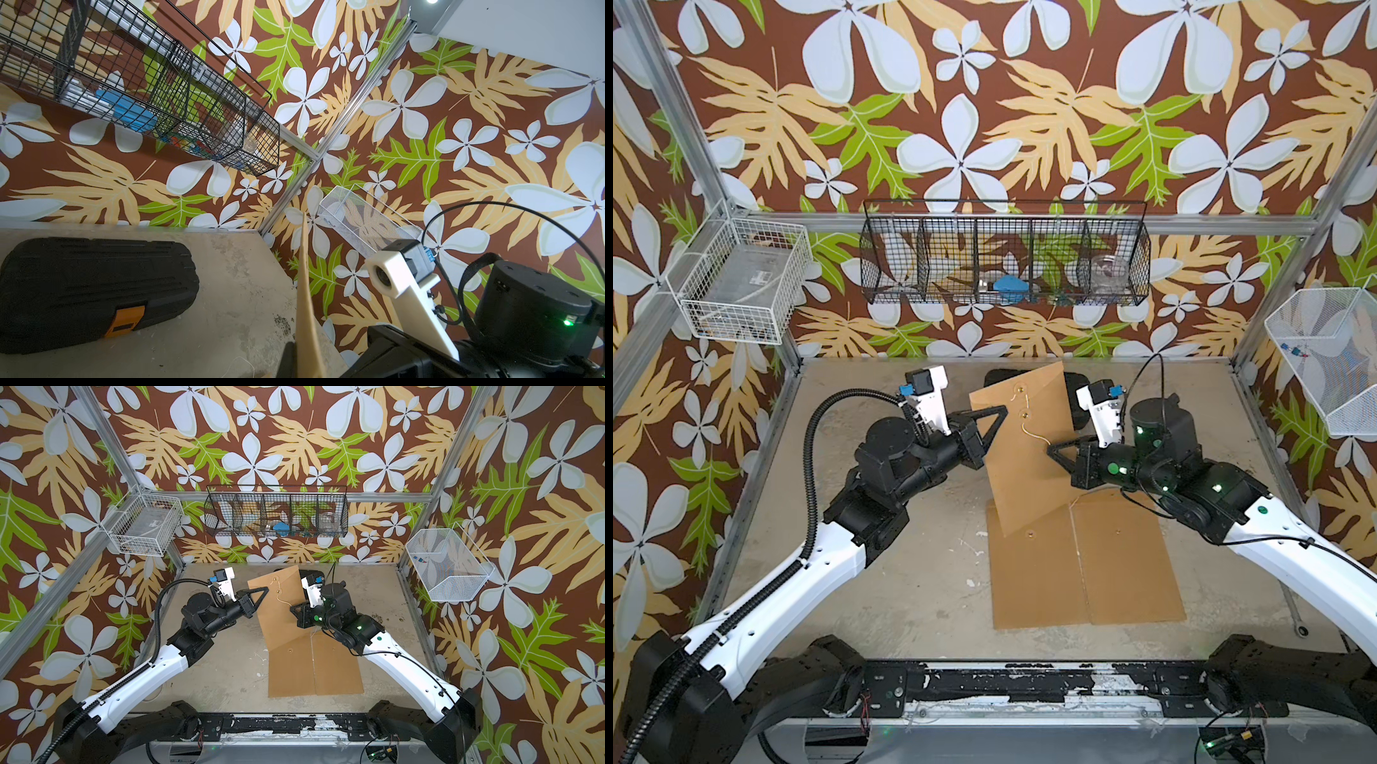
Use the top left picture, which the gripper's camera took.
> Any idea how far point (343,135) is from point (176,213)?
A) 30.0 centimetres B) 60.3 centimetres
B
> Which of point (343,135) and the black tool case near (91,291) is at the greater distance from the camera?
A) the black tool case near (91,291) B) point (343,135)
B
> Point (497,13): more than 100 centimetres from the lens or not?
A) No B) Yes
A
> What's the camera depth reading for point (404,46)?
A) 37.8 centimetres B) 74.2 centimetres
B
